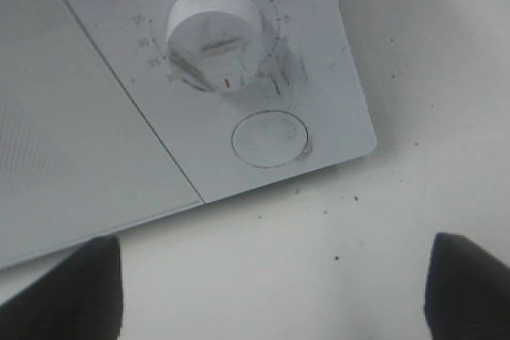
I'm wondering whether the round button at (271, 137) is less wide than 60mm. yes
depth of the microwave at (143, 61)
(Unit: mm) around 221mm
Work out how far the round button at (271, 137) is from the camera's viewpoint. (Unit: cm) around 25.4cm
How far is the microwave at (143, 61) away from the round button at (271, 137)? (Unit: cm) around 7.0cm
